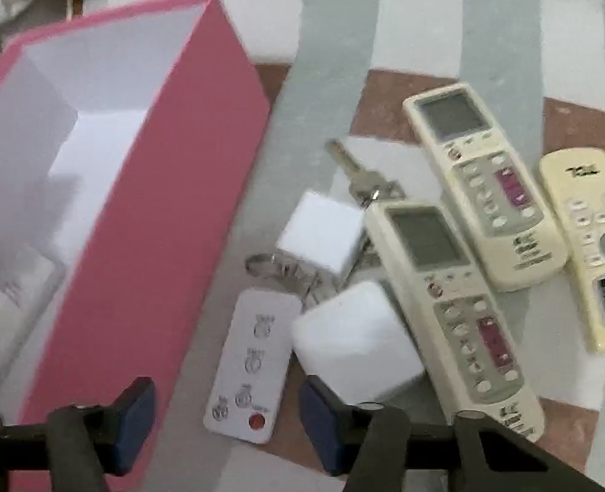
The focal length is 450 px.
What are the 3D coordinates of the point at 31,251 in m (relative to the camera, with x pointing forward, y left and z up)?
(0.311, 0.207, -0.001)

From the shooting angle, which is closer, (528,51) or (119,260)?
(119,260)

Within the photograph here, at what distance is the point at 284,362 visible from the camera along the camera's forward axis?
0.244 metres

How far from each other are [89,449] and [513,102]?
32.2 cm

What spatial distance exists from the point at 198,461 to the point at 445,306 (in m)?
0.156

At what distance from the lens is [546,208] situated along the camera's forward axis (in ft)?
0.779

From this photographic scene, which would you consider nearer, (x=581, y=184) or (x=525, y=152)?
(x=581, y=184)

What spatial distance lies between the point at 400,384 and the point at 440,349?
2.5 centimetres

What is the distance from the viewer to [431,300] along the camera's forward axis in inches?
8.39

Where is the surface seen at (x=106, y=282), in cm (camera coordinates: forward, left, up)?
(19.7, 8.9, -1.6)

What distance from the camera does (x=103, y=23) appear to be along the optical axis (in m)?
0.281

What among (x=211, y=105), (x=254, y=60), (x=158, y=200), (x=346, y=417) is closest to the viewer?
(x=346, y=417)

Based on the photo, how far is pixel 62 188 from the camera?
35.6cm

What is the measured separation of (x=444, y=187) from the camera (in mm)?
268

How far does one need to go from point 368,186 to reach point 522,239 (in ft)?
0.327

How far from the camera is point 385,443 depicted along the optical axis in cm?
8.0

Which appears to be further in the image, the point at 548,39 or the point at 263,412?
the point at 548,39

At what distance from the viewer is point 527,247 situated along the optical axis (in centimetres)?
23.0

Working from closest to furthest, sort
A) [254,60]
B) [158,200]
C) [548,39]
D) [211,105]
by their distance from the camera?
1. [158,200]
2. [211,105]
3. [548,39]
4. [254,60]

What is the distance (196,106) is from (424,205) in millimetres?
136

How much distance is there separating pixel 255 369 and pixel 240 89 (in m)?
0.175

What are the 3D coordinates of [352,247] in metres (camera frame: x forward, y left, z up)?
(0.249, -0.027, -0.001)

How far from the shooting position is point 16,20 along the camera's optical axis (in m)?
0.376
